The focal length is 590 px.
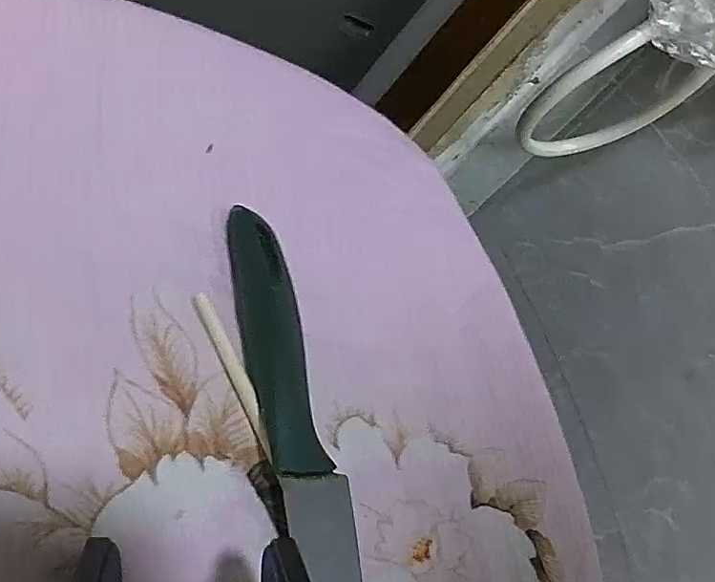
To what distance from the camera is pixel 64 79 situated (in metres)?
0.178

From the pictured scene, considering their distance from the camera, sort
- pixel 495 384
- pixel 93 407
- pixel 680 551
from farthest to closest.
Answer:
pixel 680 551 > pixel 495 384 > pixel 93 407

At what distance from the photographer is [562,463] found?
0.250 metres

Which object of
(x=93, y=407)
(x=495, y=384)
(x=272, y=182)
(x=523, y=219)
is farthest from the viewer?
(x=523, y=219)

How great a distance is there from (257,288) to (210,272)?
16 mm

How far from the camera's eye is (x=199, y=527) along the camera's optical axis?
0.422 ft

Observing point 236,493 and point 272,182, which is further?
point 272,182

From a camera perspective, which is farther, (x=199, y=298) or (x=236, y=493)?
(x=199, y=298)

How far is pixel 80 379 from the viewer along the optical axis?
0.431ft

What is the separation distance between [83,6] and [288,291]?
143 millimetres

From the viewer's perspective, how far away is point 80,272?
0.490 feet

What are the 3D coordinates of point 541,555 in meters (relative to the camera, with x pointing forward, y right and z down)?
(0.206, 0.077, 0.096)

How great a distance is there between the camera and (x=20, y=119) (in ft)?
0.523

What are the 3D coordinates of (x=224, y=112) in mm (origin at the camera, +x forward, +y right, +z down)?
(226, -49, -73)

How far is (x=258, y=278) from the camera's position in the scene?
188mm

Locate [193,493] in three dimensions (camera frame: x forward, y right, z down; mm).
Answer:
(133, -39, 49)

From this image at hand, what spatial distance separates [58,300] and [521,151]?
2.532 ft

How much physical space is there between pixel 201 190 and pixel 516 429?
0.515 ft

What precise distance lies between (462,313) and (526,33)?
1.882 ft

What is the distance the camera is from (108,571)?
0.091 metres

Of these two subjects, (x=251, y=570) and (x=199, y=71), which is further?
(x=199, y=71)

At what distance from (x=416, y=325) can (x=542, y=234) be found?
0.619 m

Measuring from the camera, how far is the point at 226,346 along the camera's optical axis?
16.8 cm
